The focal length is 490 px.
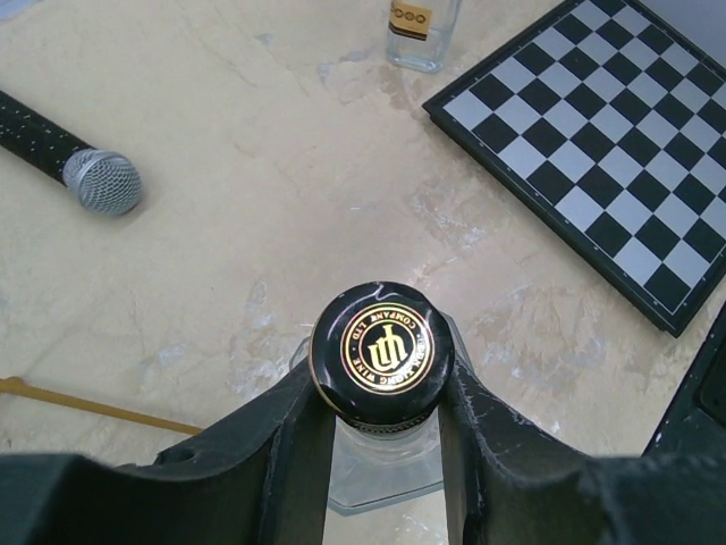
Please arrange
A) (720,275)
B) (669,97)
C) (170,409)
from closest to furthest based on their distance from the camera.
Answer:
(170,409)
(720,275)
(669,97)

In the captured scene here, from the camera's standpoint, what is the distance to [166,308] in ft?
1.33

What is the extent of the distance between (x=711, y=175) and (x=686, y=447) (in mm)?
272

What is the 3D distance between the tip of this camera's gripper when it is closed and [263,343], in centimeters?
26.6

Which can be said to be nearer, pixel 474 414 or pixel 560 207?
pixel 474 414

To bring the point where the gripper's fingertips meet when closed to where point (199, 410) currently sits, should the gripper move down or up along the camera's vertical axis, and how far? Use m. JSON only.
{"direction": "down", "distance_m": 0.078}

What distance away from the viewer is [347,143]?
0.47 metres

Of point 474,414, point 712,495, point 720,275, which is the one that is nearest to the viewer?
point 712,495

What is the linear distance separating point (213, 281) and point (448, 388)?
336 millimetres

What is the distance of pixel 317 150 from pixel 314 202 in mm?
56

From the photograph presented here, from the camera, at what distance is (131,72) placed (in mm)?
486

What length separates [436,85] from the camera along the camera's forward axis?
1.650 ft

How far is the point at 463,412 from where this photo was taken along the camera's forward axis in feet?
0.30

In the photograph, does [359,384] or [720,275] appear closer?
[359,384]

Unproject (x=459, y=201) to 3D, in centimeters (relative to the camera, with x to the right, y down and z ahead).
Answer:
(9.2, -6.7, 45.5)

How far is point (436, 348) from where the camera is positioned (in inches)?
4.18

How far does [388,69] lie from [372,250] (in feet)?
0.68

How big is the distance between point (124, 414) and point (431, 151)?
342 millimetres

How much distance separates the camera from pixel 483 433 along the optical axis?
0.08m

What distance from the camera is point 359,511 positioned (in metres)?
0.34

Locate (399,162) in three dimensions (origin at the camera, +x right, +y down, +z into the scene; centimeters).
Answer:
(3.6, -10.5, 46.6)

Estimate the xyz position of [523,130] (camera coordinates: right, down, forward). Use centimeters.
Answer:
(15.8, -14.0, 46.4)

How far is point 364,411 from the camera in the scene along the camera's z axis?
10.1cm

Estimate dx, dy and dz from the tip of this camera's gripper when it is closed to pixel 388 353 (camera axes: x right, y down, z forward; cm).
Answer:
(-0.2, -0.9, -4.8)

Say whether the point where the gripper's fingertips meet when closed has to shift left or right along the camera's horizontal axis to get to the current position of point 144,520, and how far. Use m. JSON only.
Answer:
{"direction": "left", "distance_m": 0.028}

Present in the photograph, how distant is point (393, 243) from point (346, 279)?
5.4cm
